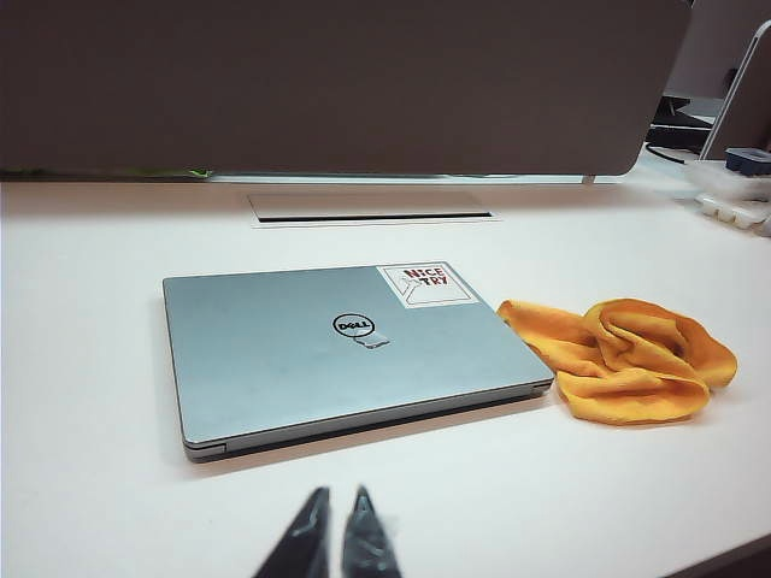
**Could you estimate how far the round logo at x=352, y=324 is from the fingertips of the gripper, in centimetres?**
43.2 cm.

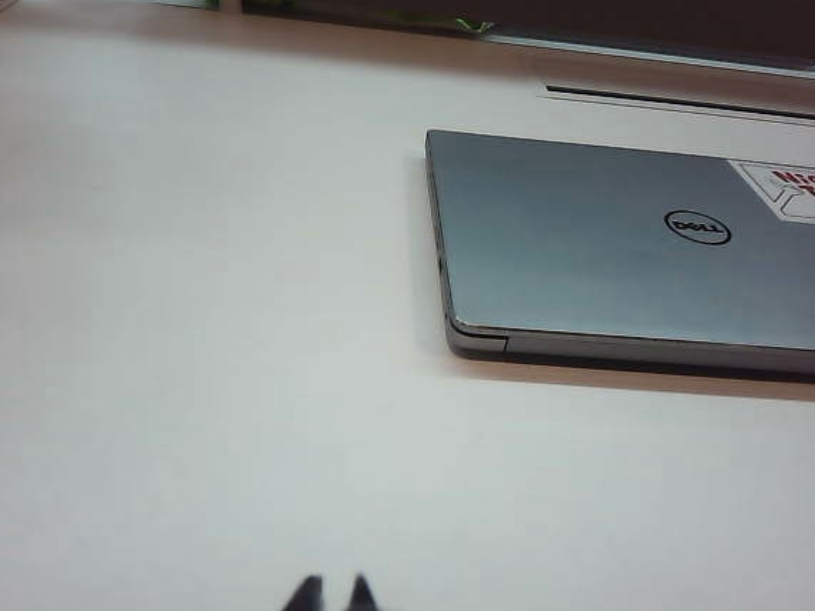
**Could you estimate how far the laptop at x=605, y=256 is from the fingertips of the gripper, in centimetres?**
30.7 cm.

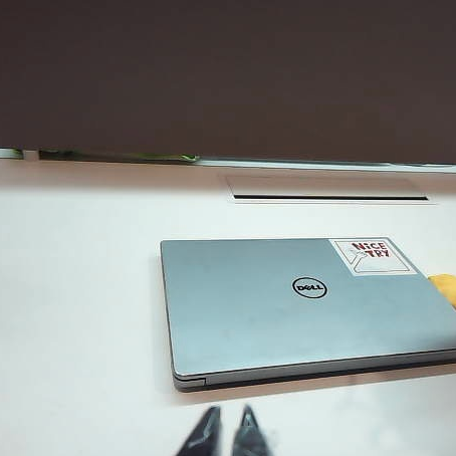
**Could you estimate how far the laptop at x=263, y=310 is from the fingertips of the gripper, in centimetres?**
38.5 cm.

